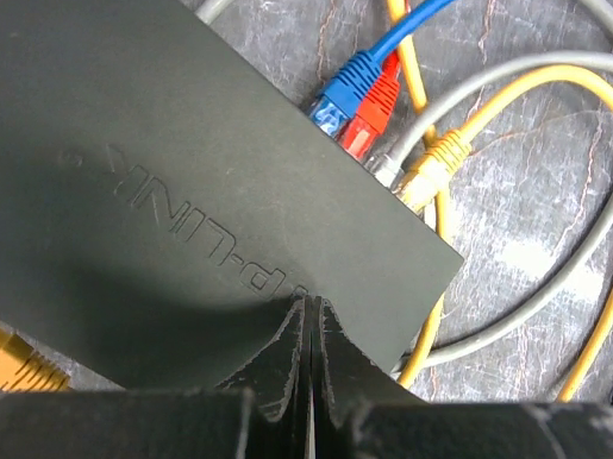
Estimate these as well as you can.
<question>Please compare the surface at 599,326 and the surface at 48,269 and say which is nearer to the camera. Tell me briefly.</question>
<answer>Should be the surface at 48,269.</answer>
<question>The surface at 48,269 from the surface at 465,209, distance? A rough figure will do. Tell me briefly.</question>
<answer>approx 16 cm</answer>
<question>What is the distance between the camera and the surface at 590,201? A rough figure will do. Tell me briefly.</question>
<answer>Maybe 22 cm.</answer>
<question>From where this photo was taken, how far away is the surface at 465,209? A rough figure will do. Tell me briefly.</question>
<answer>The camera is 20 cm from the surface at 465,209.</answer>
